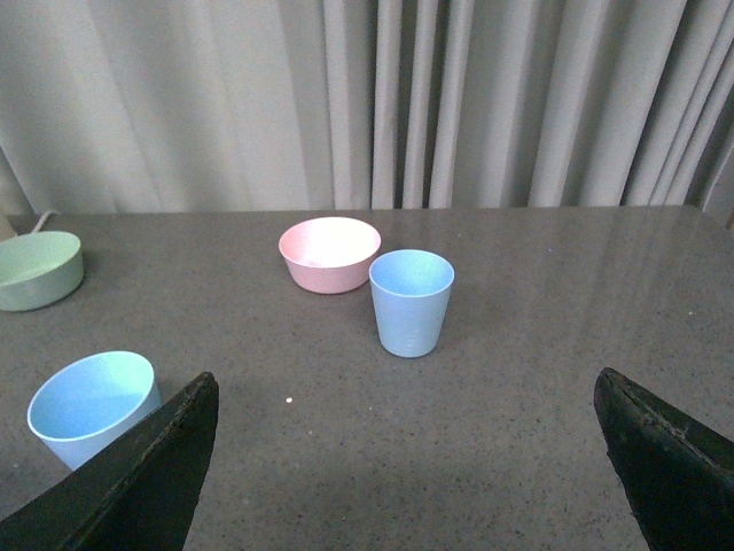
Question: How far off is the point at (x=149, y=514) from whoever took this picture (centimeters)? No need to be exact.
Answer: 7 centimeters.

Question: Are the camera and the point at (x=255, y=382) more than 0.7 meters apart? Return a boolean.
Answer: False

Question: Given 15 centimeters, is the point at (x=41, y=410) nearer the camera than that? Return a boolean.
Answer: False

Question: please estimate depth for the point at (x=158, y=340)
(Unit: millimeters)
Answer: 466 millimeters.

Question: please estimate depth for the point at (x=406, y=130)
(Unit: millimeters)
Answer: 655 millimeters.

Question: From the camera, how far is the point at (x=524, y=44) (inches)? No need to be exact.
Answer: 23 inches.

